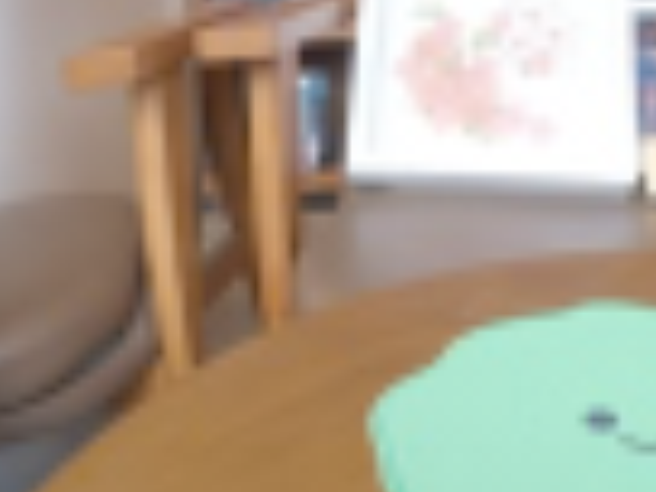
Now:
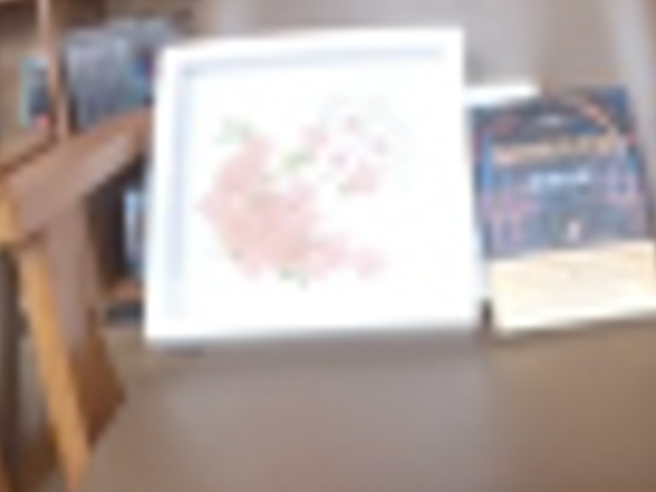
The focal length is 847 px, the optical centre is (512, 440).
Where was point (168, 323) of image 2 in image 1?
[367, 159]
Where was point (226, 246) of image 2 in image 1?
[418, 103]
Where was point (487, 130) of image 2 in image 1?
[648, 32]
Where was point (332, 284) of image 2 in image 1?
[509, 143]
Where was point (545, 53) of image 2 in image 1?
out of view
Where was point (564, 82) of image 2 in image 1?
out of view
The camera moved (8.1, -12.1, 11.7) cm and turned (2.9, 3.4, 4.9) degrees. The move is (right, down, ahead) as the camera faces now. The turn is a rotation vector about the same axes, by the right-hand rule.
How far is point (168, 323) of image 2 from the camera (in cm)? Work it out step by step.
In image 1: (367, 159)
Lens distortion: too large to triangulate
Estimated depth ≈ 68.3 cm
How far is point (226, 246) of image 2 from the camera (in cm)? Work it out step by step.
In image 1: (418, 103)
Lens distortion: too large to triangulate
Estimated depth ≈ 71.0 cm
